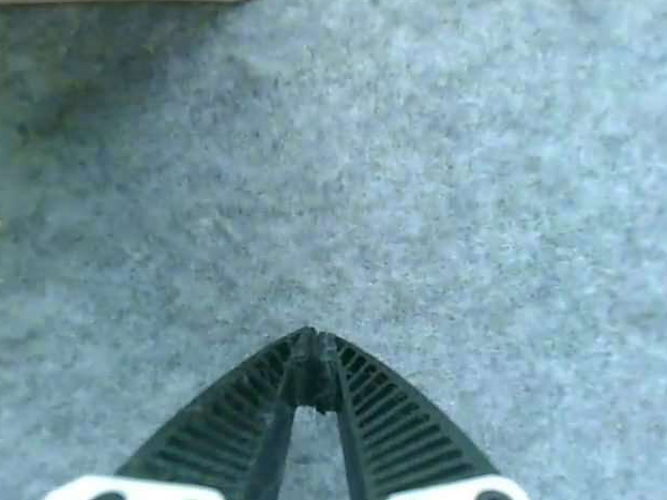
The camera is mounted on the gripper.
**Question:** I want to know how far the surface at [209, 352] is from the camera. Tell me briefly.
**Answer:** About 13.9 centimeters from the camera.

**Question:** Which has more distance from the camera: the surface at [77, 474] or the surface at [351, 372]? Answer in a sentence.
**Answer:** The surface at [77, 474] sits farther back.

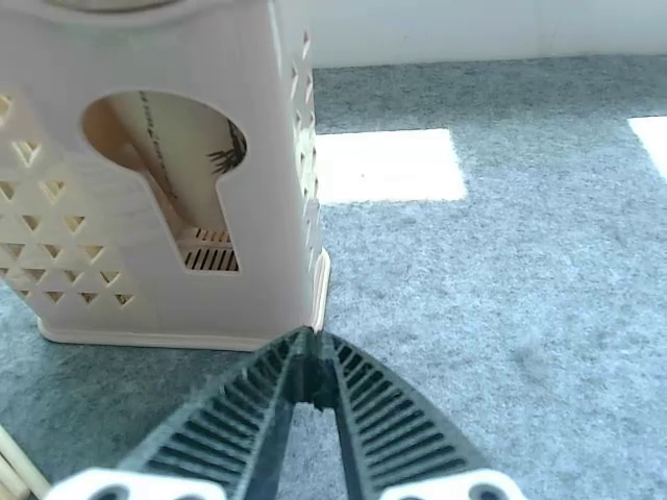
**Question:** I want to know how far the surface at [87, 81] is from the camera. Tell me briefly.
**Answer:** About 12.5 centimeters from the camera.

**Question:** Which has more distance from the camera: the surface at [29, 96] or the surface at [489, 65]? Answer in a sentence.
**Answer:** The surface at [489, 65] sits farther back.

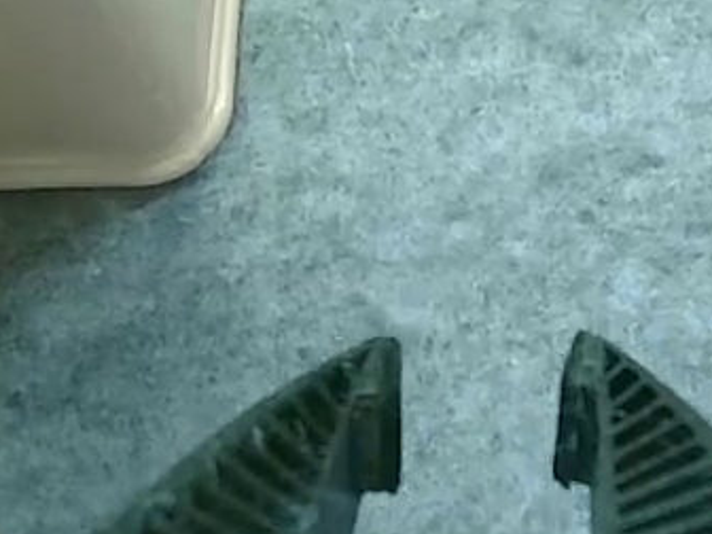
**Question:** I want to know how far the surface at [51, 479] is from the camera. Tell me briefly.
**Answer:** About 19.4 centimeters from the camera.

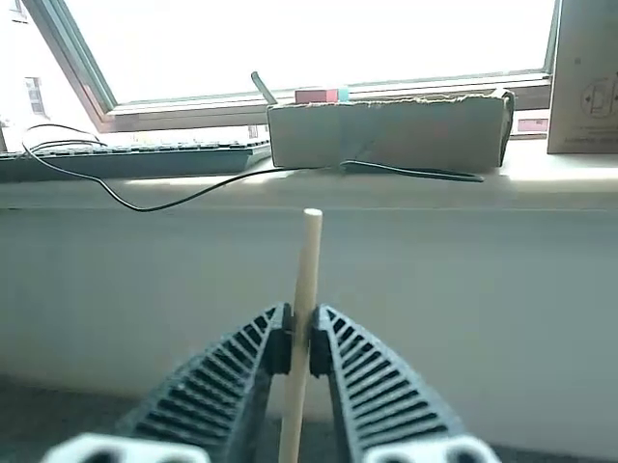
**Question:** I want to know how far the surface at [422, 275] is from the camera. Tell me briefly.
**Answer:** About 38.5 centimeters from the camera.

